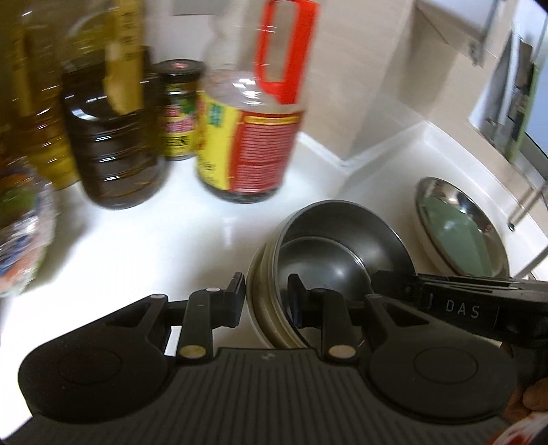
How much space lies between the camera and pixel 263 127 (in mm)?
215

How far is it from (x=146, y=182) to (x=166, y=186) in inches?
1.34

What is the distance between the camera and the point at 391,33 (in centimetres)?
17.9

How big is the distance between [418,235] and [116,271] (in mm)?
358

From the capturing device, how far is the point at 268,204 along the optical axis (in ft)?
0.995

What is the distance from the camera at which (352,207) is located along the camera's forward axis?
17.8 centimetres

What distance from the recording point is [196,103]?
0.272 m

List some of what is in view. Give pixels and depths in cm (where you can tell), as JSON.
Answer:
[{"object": "small jar", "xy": [180, 112], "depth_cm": 27.1}, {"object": "red handle", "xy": [290, 93], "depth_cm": 19.9}, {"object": "plastic-wrapped bowl", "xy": [21, 225]}, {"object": "white counter", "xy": [137, 259], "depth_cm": 22.4}, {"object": "shiny steel plate", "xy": [459, 232], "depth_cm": 33.6}]

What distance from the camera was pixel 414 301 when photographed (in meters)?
0.144

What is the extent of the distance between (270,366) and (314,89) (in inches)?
11.65

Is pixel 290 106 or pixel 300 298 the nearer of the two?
pixel 300 298

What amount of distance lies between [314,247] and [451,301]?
0.112 metres

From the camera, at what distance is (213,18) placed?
10.57 inches

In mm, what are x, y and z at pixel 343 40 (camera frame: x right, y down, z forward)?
(82, -188, 219)

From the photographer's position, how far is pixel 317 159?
1.016 feet

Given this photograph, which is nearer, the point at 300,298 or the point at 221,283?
the point at 300,298

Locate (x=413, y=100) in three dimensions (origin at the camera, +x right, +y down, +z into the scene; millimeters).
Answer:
(244, -191, 345)

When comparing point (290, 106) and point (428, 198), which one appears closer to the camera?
point (290, 106)
